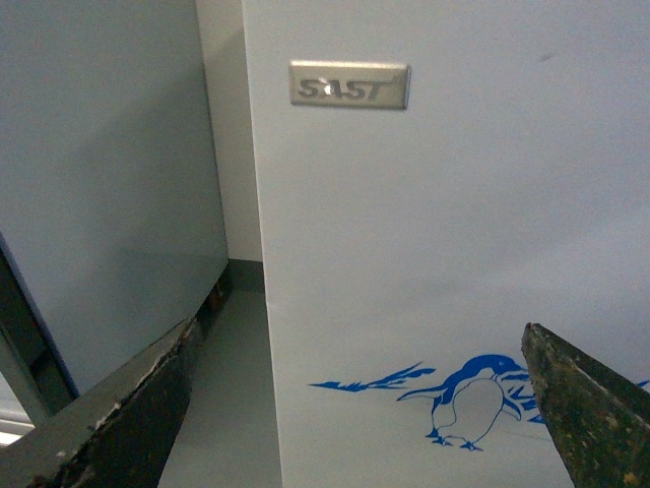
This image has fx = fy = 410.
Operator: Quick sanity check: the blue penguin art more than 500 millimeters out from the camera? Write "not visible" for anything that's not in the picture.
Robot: no
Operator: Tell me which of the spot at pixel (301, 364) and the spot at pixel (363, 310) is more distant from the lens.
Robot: the spot at pixel (301, 364)
